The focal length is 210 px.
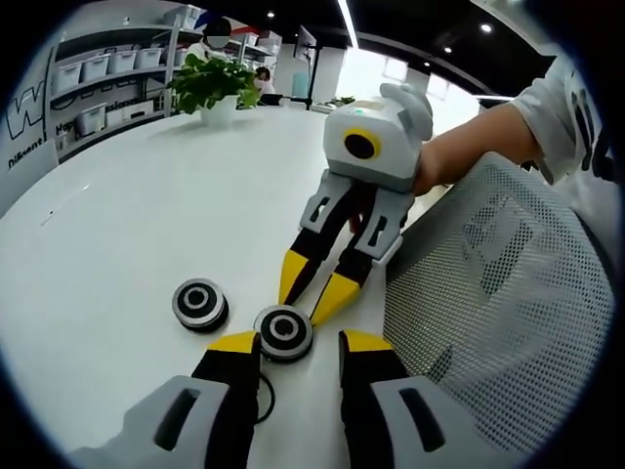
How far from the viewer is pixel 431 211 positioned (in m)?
0.217

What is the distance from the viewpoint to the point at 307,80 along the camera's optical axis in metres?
1.559

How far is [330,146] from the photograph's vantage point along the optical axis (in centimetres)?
14.7

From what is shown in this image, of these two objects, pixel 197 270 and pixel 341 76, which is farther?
pixel 341 76

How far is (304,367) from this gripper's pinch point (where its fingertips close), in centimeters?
3.7

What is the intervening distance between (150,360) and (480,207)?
0.326 meters

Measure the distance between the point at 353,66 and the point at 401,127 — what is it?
5.644 meters

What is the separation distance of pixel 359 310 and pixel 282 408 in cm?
10.8

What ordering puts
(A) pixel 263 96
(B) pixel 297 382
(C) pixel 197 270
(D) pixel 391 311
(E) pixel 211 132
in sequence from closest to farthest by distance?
(B) pixel 297 382
(C) pixel 197 270
(D) pixel 391 311
(E) pixel 211 132
(A) pixel 263 96

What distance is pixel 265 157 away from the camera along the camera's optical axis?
1.383ft

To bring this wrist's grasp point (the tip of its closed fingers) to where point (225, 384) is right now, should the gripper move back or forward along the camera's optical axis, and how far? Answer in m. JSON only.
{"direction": "back", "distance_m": 0.059}

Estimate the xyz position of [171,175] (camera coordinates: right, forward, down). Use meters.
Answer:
(-0.252, 0.308, -0.115)

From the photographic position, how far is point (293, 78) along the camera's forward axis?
1.537 meters

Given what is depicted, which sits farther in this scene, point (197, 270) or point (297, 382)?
point (197, 270)

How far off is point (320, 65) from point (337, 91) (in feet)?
2.822

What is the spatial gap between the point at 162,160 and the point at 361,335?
1.624 ft

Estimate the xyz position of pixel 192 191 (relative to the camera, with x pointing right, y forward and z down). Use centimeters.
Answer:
(-17.4, 27.3, -7.0)

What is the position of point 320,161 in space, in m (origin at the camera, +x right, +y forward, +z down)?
(0.029, 0.461, -0.178)

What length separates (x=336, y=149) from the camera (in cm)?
14.6

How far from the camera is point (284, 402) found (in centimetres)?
10.5

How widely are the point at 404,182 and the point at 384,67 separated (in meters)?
5.671

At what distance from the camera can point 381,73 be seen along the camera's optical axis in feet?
12.013

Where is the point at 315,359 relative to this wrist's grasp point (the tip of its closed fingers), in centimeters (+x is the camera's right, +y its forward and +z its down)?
(0.2, 1.8, 3.1)

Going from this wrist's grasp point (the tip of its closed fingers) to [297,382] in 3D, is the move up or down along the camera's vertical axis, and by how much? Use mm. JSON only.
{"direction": "down", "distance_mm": 41}

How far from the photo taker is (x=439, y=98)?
3477mm

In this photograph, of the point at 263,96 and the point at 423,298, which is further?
the point at 263,96

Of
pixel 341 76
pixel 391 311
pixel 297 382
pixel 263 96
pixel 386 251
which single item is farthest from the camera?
pixel 341 76
